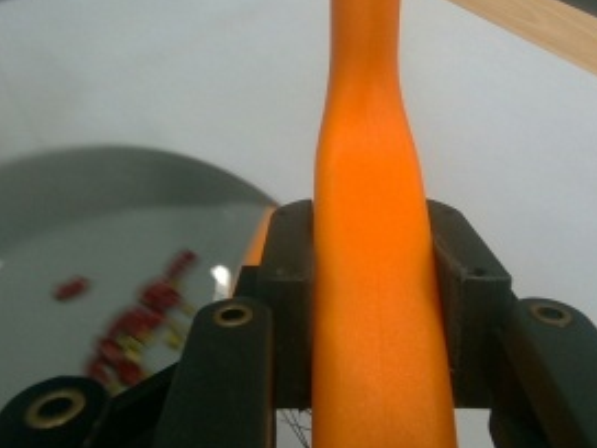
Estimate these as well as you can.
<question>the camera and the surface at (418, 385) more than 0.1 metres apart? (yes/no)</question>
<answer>no</answer>
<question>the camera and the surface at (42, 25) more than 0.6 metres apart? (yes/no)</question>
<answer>no</answer>
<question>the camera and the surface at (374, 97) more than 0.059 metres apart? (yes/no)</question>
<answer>yes</answer>
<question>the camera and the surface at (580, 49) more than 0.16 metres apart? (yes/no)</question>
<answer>yes</answer>
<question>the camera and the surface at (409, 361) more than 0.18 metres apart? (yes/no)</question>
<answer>no</answer>
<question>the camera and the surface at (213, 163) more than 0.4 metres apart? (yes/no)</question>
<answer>no</answer>
